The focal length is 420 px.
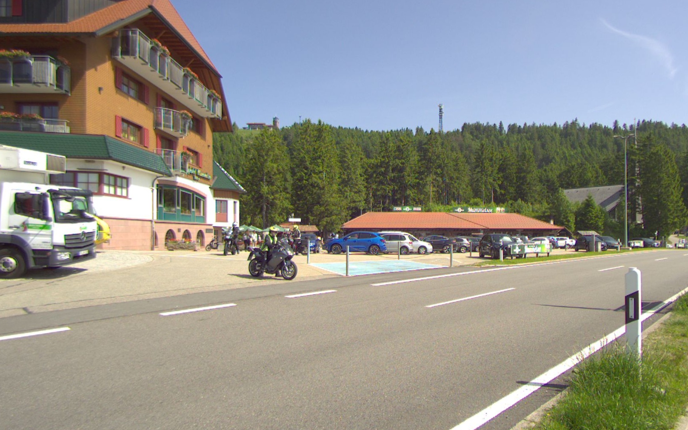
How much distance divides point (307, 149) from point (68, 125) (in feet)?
162

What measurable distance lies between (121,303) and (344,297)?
4.67 metres

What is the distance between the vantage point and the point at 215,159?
150 feet

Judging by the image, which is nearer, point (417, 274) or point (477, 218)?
point (417, 274)

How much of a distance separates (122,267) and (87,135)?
12368 millimetres

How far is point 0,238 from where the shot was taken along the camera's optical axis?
12415 mm

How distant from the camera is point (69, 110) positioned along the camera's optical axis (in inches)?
950

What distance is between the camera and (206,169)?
136 feet

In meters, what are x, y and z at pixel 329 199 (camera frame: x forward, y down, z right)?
(67.76, -2.31, -2.24)

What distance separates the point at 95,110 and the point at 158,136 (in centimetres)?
696

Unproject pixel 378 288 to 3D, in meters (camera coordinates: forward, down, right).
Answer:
(10.72, 1.82, 0.91)

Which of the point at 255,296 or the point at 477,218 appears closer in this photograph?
the point at 255,296

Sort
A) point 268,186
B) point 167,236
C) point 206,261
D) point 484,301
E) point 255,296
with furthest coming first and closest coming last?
point 268,186, point 167,236, point 206,261, point 255,296, point 484,301

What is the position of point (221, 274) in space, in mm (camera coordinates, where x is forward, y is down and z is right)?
(13542, 1831, -3871)

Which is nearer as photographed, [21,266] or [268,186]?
[21,266]

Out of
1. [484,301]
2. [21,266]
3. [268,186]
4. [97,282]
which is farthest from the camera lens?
[268,186]

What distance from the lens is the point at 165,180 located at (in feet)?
111

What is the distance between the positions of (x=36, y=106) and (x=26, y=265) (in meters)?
14.6

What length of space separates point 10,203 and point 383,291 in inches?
425

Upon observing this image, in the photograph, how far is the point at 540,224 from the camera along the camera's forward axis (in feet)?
250

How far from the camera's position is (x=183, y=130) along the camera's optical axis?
33.6 m

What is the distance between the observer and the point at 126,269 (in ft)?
46.2

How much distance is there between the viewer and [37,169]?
14393 mm
